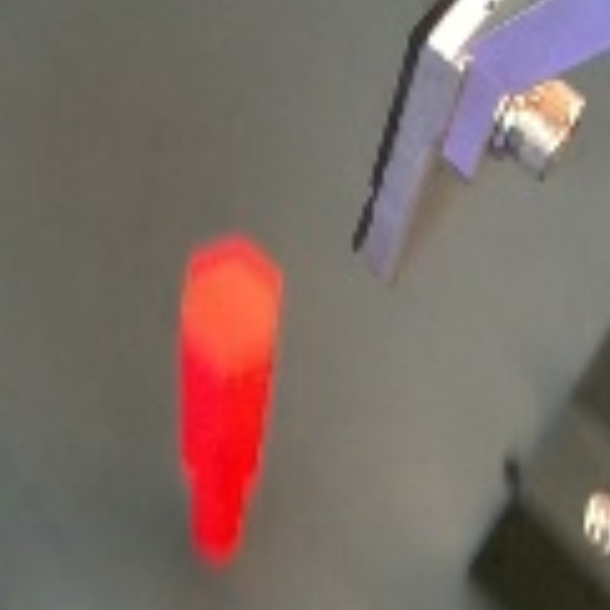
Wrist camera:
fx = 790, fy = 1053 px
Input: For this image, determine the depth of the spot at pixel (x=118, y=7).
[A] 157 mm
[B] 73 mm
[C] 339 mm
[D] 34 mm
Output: C
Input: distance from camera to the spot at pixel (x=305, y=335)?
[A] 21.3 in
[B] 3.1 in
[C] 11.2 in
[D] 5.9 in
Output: C
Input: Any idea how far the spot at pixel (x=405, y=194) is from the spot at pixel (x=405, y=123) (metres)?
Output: 0.010 m
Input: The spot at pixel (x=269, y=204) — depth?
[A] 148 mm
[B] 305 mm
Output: B
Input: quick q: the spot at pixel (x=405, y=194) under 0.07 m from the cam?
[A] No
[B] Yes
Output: A
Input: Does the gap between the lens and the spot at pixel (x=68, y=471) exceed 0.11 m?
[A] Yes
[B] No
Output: A
